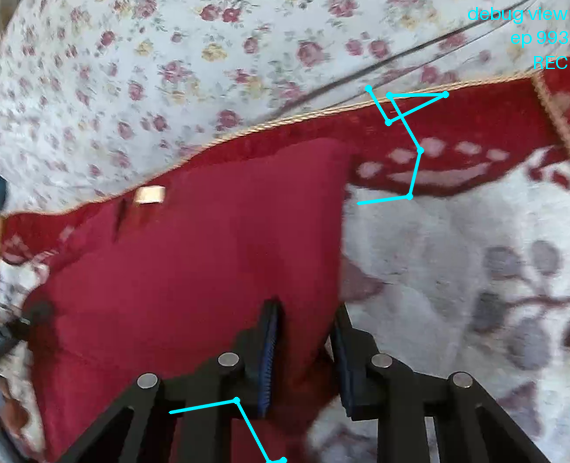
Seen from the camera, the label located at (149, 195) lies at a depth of 27.0 centimetres.
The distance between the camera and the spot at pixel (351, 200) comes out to 17.7 centimetres.
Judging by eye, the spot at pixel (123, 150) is 32.4 centimetres from the camera.
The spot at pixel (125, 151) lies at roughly 32.5 centimetres from the camera.
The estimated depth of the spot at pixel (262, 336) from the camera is 9.3 centimetres.
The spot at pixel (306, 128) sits 25.6 centimetres from the camera.
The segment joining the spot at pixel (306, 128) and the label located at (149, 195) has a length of 18.3 centimetres.
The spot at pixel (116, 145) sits 32.1 centimetres from the camera.
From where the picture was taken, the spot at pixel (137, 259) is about 21.5 centimetres away.
